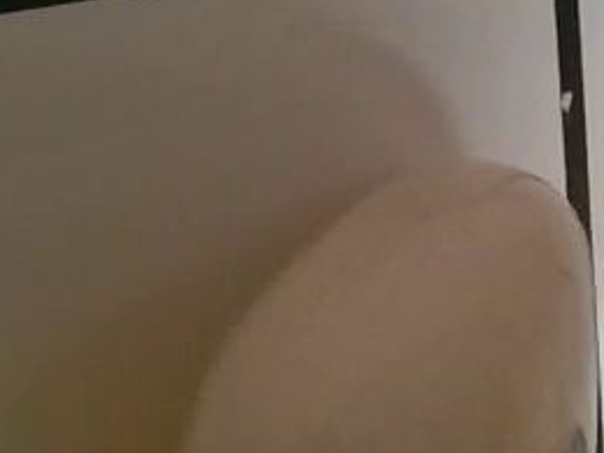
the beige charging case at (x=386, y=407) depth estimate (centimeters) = 7
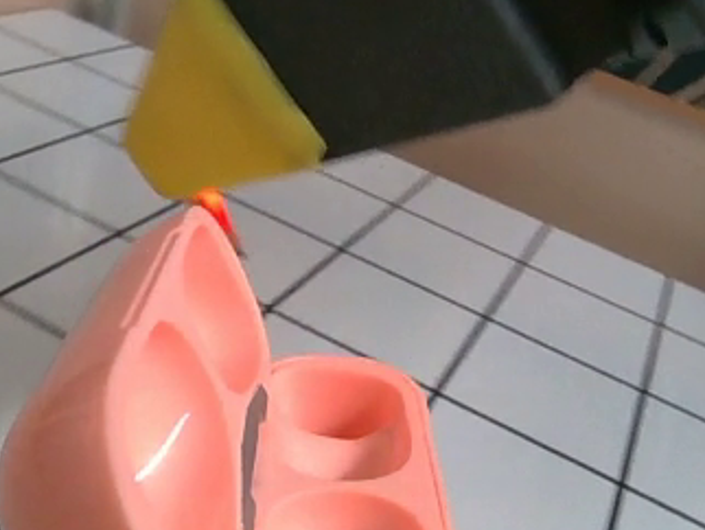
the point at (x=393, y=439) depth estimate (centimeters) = 10
